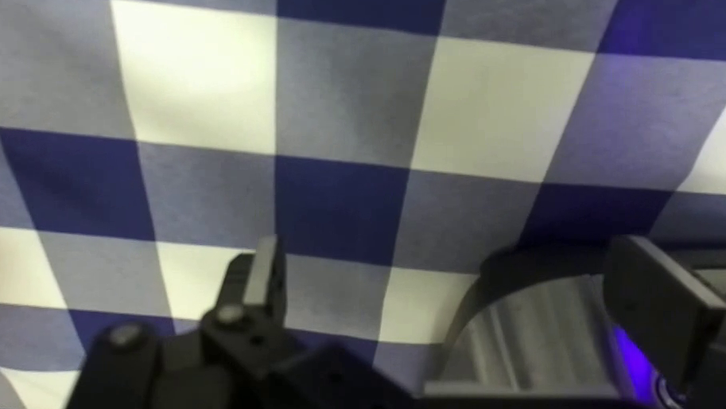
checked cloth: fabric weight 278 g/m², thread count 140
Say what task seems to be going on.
No clear task can be made out, as the gripper is just above a checked cloth and doesn't plainly hold anything.
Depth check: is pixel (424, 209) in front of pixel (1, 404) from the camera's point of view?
Yes.
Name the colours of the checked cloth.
Navy blue, greyish blue and white
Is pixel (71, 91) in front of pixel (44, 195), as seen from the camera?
Yes.
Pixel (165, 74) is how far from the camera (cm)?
15.5cm.
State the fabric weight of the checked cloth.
The fabric weight of the checked cloth is 278 g/m².
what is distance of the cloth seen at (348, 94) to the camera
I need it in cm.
16.0cm.
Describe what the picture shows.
A blurry black gripper is seen over a checked cloth, with a rounded, ridged metallic-looking part and a purple-blue glow at the lower right.
